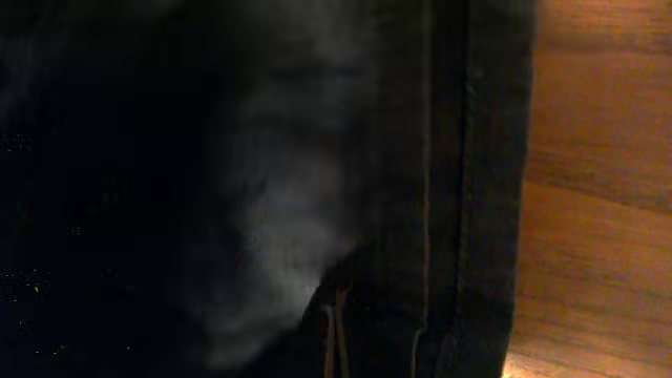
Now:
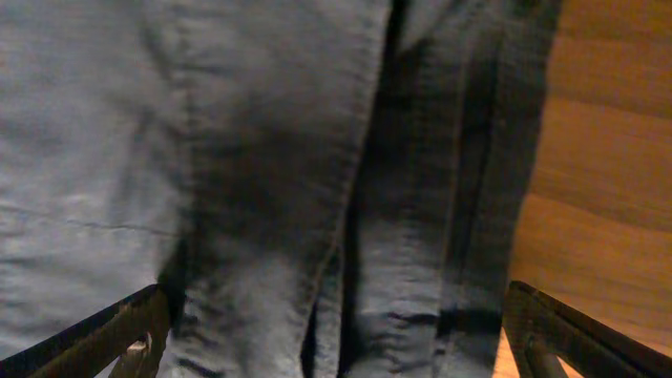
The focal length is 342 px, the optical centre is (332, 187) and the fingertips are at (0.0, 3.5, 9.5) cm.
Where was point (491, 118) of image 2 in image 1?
[466, 70]
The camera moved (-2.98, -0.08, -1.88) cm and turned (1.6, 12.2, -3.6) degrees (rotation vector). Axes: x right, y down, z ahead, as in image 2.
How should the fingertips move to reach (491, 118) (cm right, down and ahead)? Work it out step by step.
Same point in image 1: (466, 70)
Lens distortion: small
With the camera's turn undone = (466, 70) rotated by (-1.6, -12.2, 3.6) degrees = (393, 93)
Parallax in x = 393 - 491 = -98 px
Pixels from centre = 393 - 332 = 61 px
Depth = (focal length * move right - pixels from centre * move ahead) / parallax = (342 * (-2.98) - 61 * (-1.88)) / (-98) = (-1019.16 - (-114.68)) / (-98) = -904.48 / (-98) = 9.2 cm
Right of the camera = (x - centre x) * depth / focal length = (491 - 332) * 9.2 / 342 = 4.3 cm
Down from the camera = (y - centre y) * depth / focal length = (118 - 187) * 9.2 / 342 = -1.9 cm
Offset = (right, down, depth) - fingertips = (4.3, -1.9, 9.2) - (0.0, 3.5, 9.5) = (4.3, -5.4, -0.3) cm
Between the fingers? no
